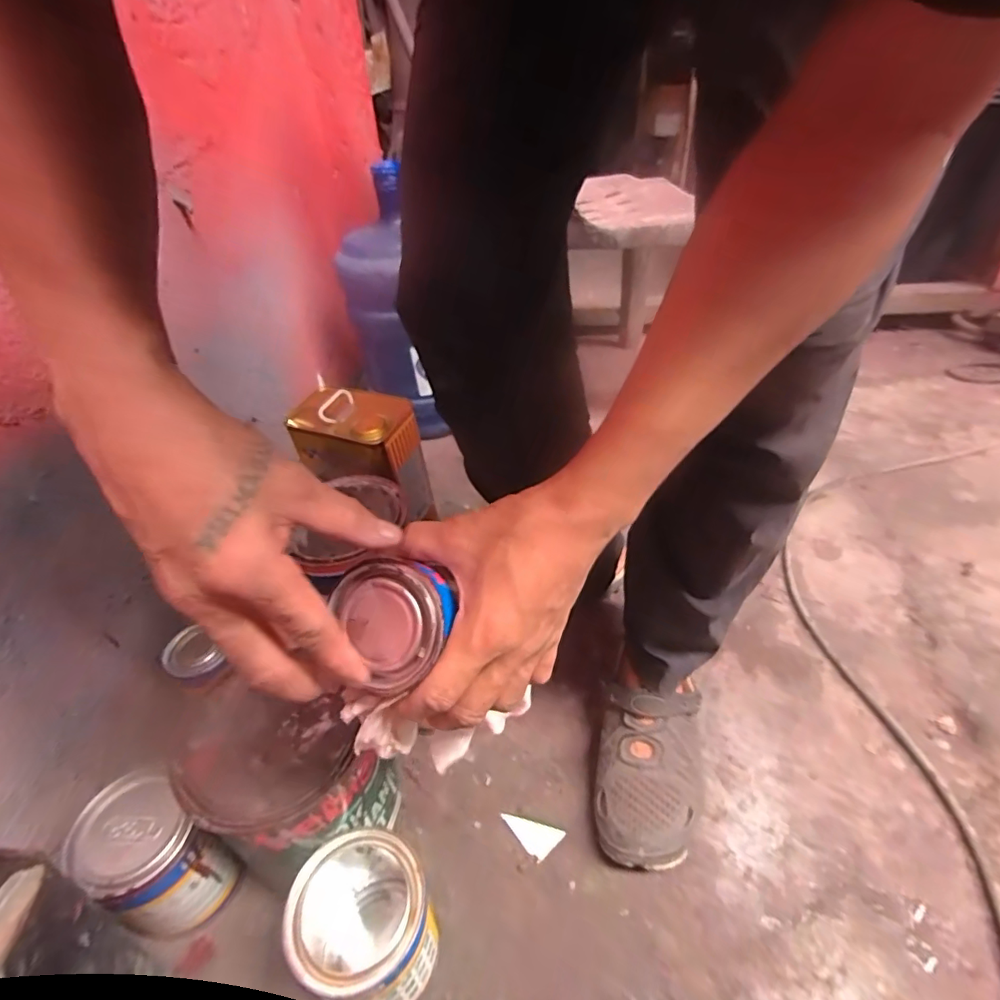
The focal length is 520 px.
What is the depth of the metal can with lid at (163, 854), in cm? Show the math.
Edges: (91, 799), (210, 919)
True span ≈ 15.9 cm
Span in pixels = sqrt((210 - 91)^2 + (919 - 799)^2) = 169 px
Depth = focal length * true span / span in pixels = 520 * 15.9 / 169 = 48.9 cm
